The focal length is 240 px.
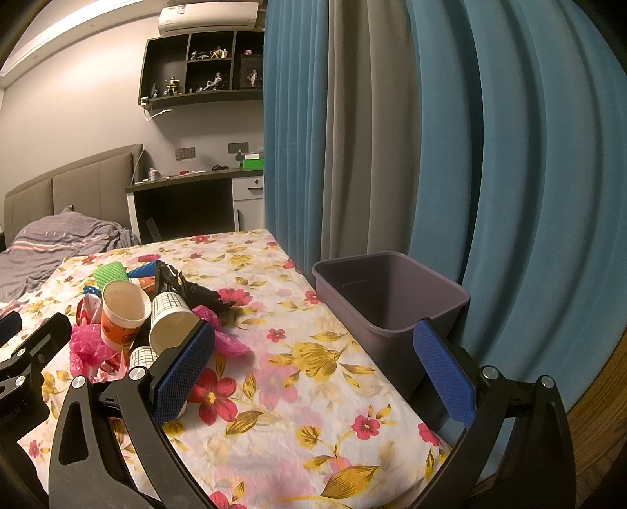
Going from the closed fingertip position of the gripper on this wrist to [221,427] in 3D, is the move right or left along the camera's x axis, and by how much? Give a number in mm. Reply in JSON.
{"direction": "left", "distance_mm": 94}

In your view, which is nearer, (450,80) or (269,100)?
(450,80)

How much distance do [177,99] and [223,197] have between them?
90.3cm

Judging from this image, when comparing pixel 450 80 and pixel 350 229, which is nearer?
pixel 450 80

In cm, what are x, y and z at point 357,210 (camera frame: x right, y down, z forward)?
(11.8, -11.9, 60.5)

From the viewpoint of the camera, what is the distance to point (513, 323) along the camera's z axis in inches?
10.86

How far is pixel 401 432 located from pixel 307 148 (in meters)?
0.767

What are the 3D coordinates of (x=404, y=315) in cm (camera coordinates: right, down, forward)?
(21.8, 13.9, 53.0)

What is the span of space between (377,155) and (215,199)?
129.0cm

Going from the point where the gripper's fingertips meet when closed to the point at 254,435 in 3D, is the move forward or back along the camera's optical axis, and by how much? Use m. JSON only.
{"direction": "forward", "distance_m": 0.059}

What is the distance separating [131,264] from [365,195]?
64.6 cm

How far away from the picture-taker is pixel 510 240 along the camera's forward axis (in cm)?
26.8

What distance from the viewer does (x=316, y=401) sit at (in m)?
0.233

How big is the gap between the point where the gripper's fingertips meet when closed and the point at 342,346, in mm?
213

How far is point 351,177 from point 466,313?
0.418 meters

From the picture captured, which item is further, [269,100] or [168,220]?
[168,220]

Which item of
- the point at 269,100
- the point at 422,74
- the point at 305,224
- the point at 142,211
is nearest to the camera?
the point at 422,74

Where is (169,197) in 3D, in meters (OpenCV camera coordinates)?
(-1.034, -0.428, 1.513)

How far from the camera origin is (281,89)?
95.4cm

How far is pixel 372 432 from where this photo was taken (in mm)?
193

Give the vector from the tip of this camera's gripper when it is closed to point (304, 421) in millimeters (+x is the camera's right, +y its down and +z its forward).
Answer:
(-8, 134, 80)

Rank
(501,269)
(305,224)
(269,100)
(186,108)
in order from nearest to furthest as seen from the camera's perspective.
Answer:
1. (501,269)
2. (305,224)
3. (269,100)
4. (186,108)

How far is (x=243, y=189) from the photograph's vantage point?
4.762 feet

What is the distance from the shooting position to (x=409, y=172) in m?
0.469

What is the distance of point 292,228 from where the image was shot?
1.050 metres

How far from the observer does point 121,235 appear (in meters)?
1.184

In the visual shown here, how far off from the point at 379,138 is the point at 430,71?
0.195 metres
